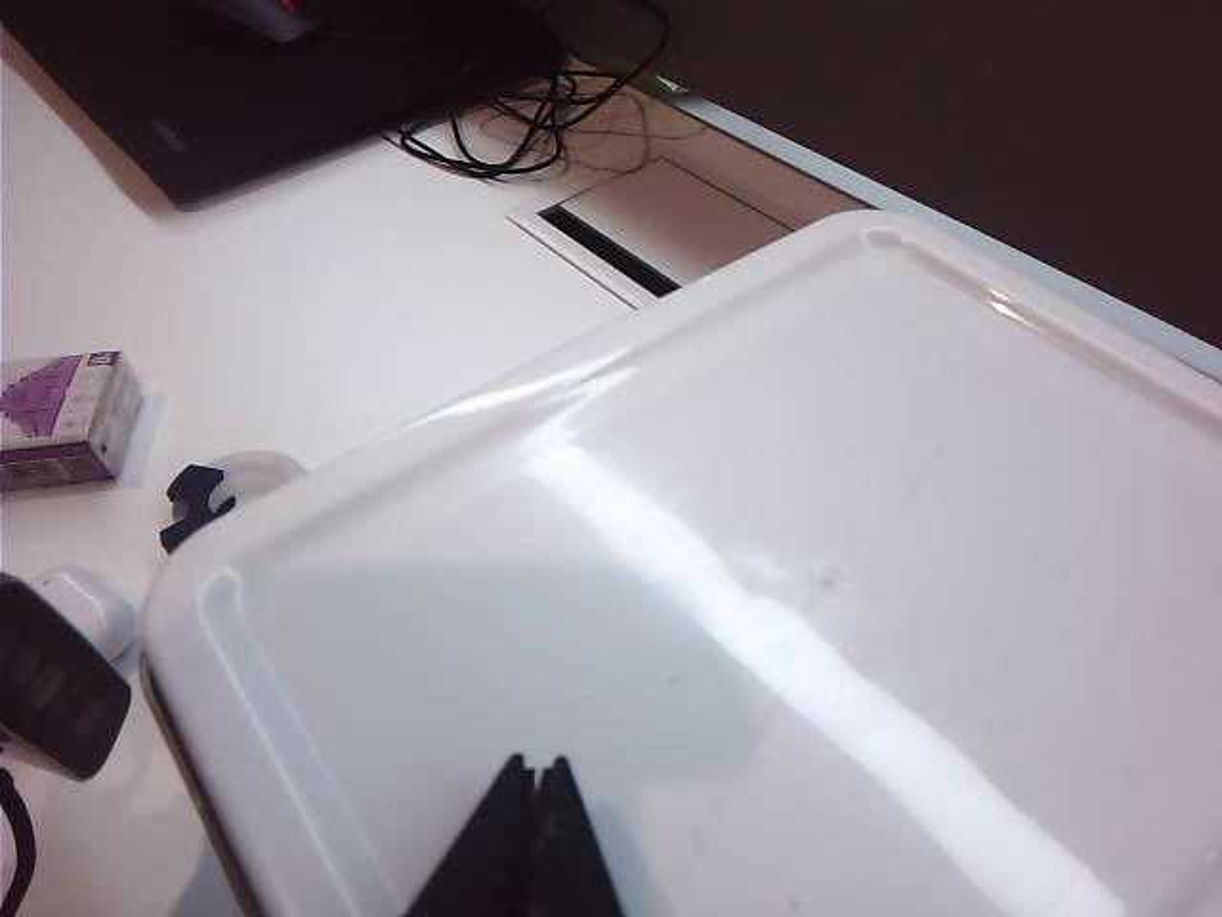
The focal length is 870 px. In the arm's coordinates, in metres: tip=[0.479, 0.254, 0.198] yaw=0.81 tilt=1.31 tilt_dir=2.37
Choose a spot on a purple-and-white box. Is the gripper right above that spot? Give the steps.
Purple-and-white box: at (69, 409)
Where the gripper would land: (548, 882)
Error right in the image ~ -0.205 m
Error up in the image ~ 0.204 m
Image right, in the arm's axes = (cos(yaw), sin(yaw)) = (cos(0.81), sin(0.81)) = (0.689, 0.724)
Image up, in the arm's axes = (-sin(yaw), cos(yaw)) = (-0.724, 0.689)
Move = error right * image right + error up * image up = -0.205 * (0.689, 0.724) + 0.204 * (-0.724, 0.689) = (-0.289, -0.008) m
Goal = tip + move = (0.479, 0.254) + (-0.289, -0.008) = (0.190, 0.246) m
Length of the move = sqrt((-0.289)**2 + (-0.008)**2) = 0.289 m
Lined up (within 0.02 m)? 0.289 >= 0.02, so no
